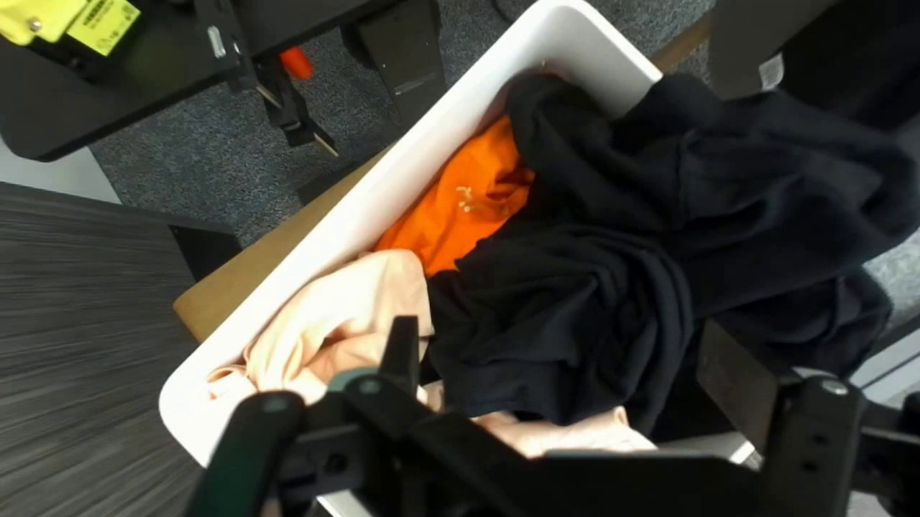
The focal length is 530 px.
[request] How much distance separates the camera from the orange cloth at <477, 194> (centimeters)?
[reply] approximately 43.9 cm
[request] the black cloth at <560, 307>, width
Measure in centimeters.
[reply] approximately 12.3 cm
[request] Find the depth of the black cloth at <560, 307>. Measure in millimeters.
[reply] approximately 300 mm
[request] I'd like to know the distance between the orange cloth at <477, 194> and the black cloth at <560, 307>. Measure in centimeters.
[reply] approximately 16.7 cm
